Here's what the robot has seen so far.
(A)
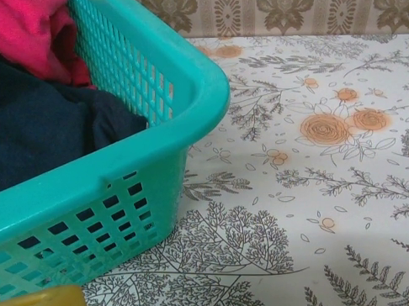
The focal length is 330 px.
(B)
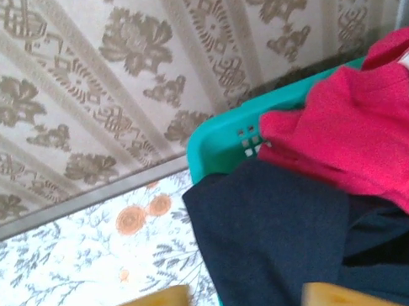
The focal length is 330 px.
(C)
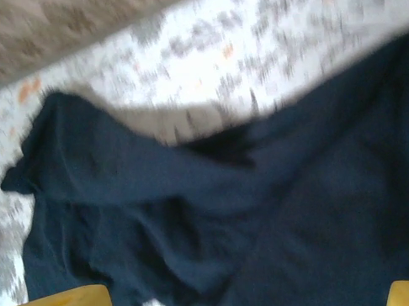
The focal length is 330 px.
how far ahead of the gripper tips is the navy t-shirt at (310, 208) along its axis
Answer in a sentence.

The along-axis distance from the fingertips to the navy t-shirt at (310, 208) works out to 92 mm.

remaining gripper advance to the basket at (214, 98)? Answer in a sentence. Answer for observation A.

The forward offset of the basket at (214, 98) from the gripper's fingertips along the gripper's axis is 54 mm.

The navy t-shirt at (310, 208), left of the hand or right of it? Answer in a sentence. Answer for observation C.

Measured against the claw, the navy t-shirt at (310, 208) lies right.

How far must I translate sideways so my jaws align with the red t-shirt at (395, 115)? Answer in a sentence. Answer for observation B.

Relative to the jaws, the side-to-side position of the red t-shirt at (395, 115) is 114 mm right.

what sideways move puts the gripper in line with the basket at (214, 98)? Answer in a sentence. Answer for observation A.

The left/right gap between the gripper fingers and the basket at (214, 98) measures 13 mm left.

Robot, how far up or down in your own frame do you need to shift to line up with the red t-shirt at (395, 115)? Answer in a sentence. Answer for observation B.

Measured in the wrist cam image, the red t-shirt at (395, 115)'s vertical distance from the end effector's aim line is 7 mm up.

